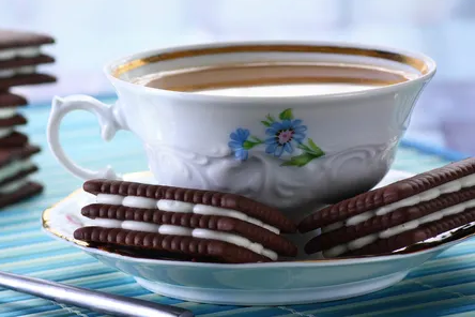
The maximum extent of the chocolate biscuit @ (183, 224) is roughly 6 centimetres.
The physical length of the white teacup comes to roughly 10 centimetres.
